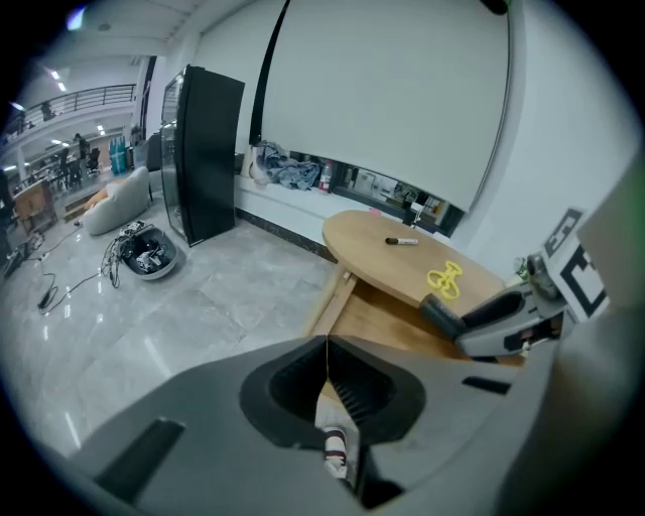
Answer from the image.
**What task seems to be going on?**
A robot gripper seems to be handling small items around a wooden table.

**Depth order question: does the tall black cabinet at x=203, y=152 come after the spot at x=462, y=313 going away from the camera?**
Yes.

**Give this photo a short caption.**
Gripper's view of an indoor workspace

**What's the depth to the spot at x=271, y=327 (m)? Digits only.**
0.574

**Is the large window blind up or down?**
Mostly down

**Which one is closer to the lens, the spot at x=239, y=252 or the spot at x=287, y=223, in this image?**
spot at x=239, y=252

